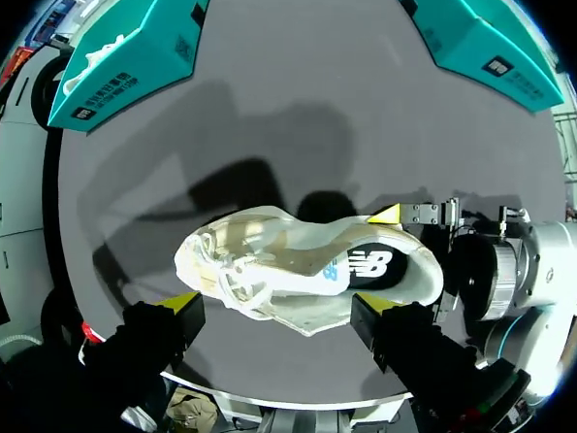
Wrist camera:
Operator: Distance of the spot at (x=341, y=340) from the lens?
Robot: about 25.7 cm
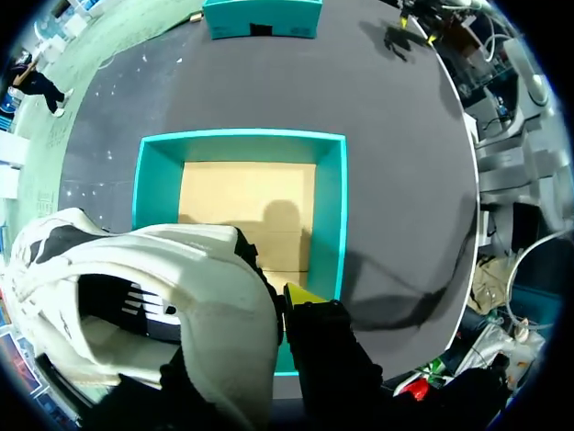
Operator: Distance of the spot at (x=139, y=120) from the lens?
Robot: about 34.1 cm
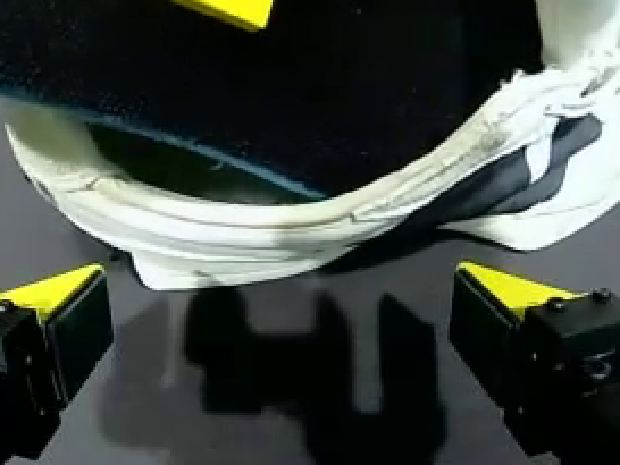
Operator: Distance of the spot at (x=230, y=416) from the lens?
Robot: about 18.3 cm
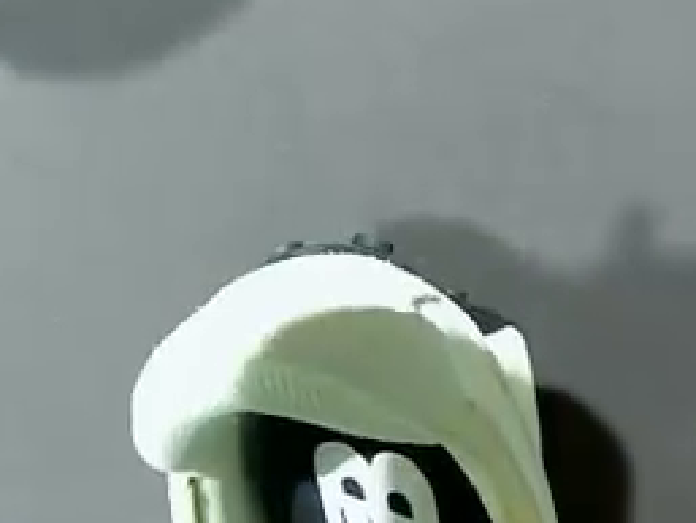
Operator: Distance of the spot at (x=532, y=256) from the lens?
Robot: about 18.6 cm
